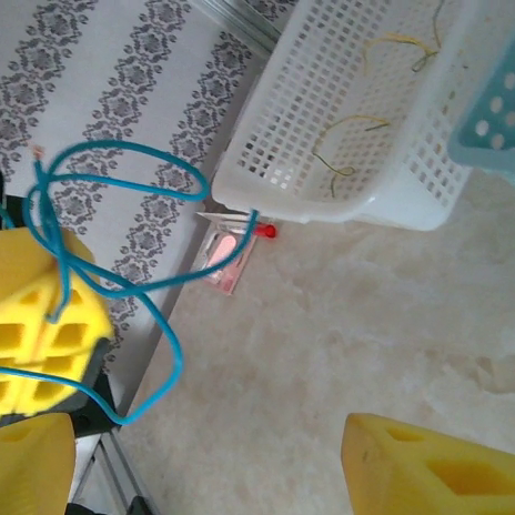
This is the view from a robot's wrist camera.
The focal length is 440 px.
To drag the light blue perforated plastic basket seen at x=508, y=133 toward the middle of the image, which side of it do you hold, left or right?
Left.

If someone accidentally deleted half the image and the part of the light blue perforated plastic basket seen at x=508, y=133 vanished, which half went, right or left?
Right.

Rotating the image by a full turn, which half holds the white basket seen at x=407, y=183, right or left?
Right.

